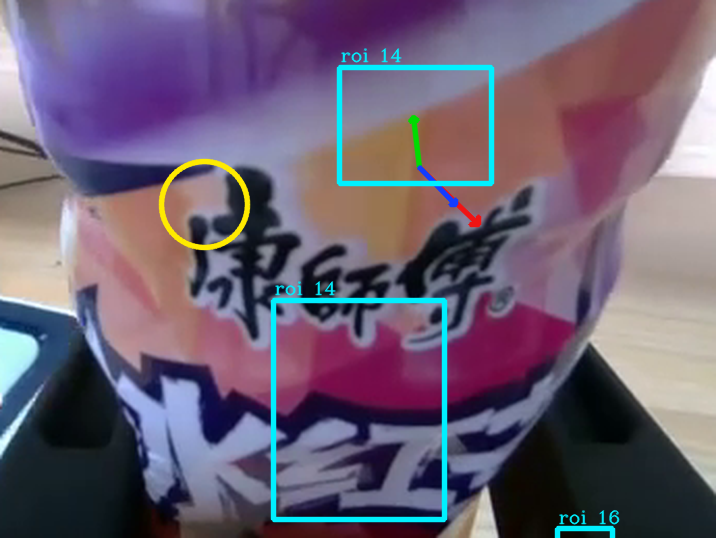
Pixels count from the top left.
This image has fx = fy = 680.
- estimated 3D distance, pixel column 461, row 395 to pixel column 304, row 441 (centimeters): 1.6
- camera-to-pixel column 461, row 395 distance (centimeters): 6.8
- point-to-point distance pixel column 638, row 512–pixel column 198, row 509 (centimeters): 4.8
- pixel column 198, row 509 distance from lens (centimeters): 7.4
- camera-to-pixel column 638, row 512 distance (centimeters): 7.7
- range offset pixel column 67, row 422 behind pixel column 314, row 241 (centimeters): 2.6
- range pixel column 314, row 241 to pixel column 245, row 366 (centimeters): 1.5
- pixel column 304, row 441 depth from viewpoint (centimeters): 6.7
